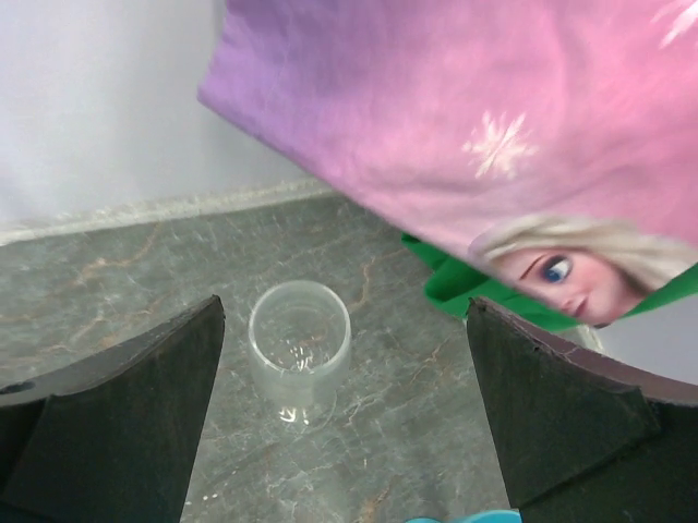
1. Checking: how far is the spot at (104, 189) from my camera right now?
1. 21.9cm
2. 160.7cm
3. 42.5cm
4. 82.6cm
3
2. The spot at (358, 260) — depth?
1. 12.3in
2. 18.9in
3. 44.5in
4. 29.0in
2
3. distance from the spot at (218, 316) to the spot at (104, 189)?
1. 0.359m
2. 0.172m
1
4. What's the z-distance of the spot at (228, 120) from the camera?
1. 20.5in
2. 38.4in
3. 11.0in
3
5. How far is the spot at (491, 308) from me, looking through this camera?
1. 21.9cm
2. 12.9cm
2
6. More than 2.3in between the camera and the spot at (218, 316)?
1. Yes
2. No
1
